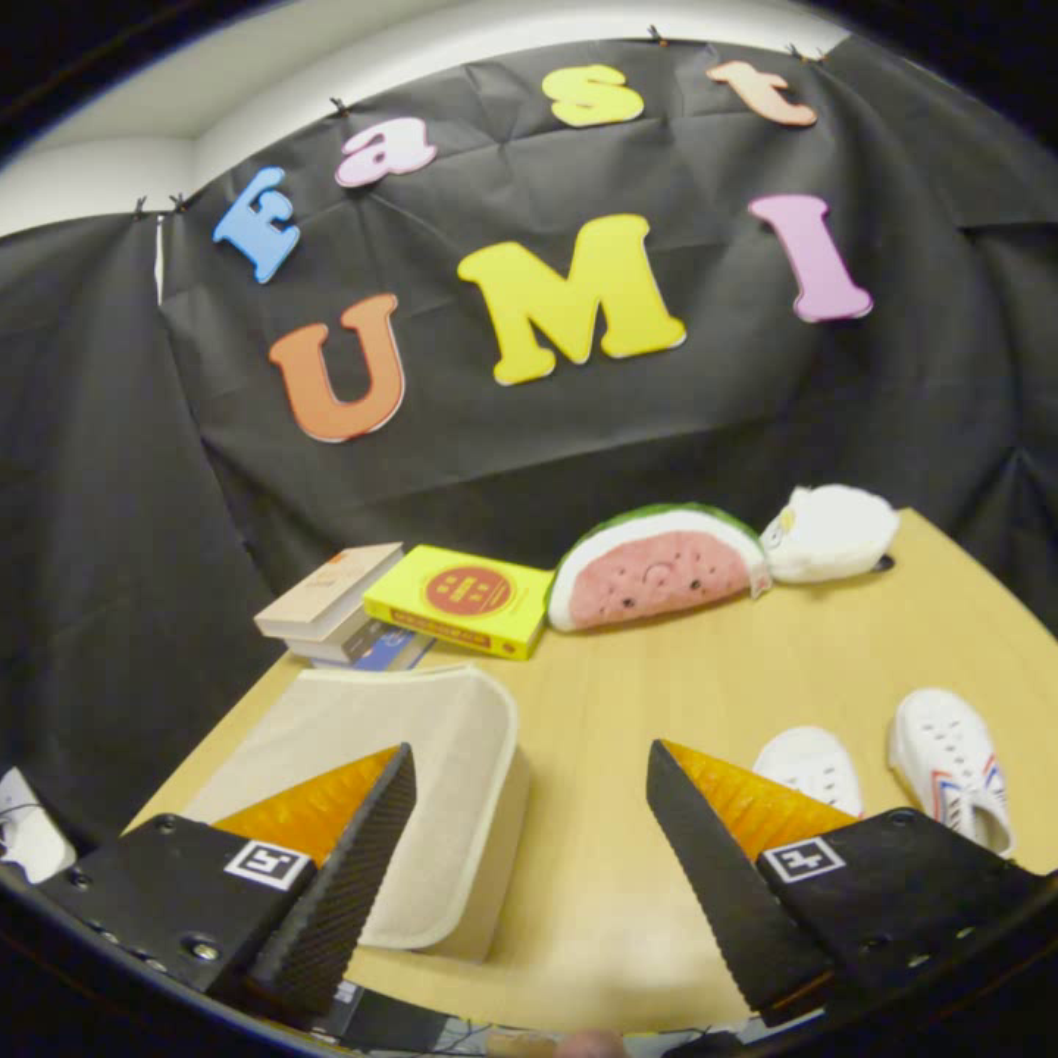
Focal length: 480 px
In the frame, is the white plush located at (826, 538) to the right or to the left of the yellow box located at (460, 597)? right
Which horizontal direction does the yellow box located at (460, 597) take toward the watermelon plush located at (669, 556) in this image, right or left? right
